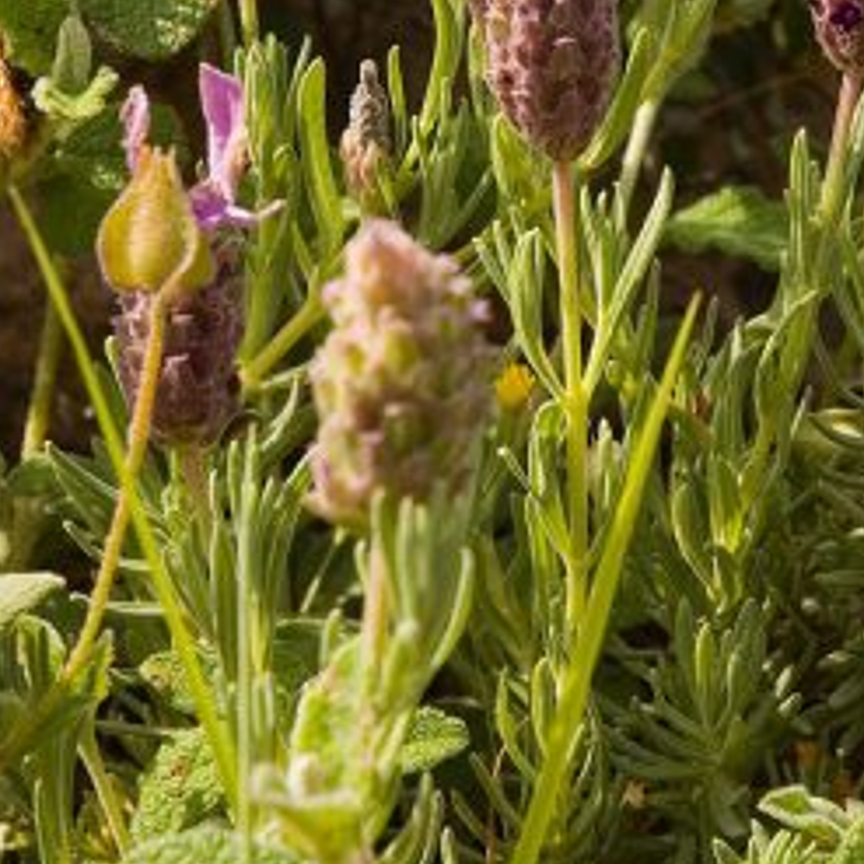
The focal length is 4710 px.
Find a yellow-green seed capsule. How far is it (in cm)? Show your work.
Location: (152, 232)
Edges: (148, 148), (155, 292)
Apparent size = sqrt((155 - 148)^2 + (292 - 148)^2) = 144 px
True size: about 1.3 cm
Distance from the camera = focal length * true size / apparent size = 4710 * 1.3 / 144 = 42.5 cm
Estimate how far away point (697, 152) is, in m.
0.657
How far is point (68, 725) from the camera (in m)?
0.471
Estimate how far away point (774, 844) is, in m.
0.470
